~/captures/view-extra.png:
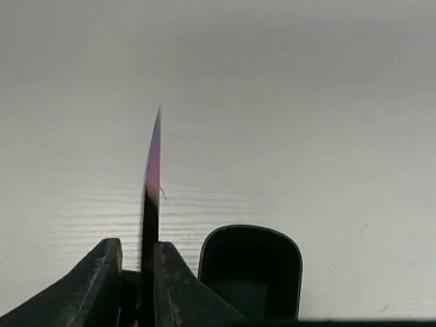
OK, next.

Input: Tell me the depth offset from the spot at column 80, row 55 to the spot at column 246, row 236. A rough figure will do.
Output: -14 cm
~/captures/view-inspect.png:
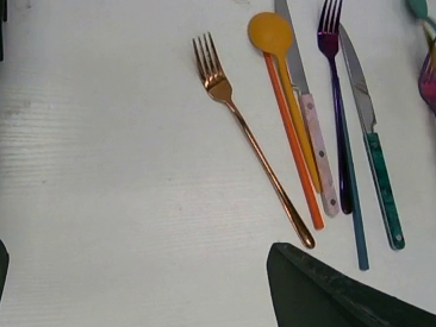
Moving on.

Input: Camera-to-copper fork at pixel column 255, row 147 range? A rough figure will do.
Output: 42 cm
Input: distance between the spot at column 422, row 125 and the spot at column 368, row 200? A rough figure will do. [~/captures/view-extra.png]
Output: 8 cm
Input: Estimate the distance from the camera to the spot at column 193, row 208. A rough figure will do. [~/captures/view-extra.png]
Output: 34 cm
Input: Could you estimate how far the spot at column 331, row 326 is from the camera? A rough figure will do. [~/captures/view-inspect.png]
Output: 10 cm
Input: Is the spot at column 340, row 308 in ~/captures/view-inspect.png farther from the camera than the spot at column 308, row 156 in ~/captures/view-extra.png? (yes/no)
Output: No
